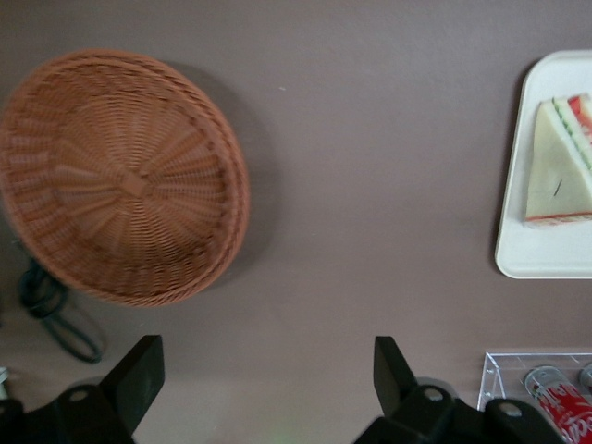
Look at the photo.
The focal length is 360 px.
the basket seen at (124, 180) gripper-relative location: left by 7.9 inches, up by 2.4 inches, forward by 11.5 inches
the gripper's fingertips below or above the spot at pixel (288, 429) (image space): above
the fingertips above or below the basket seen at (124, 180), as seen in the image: below
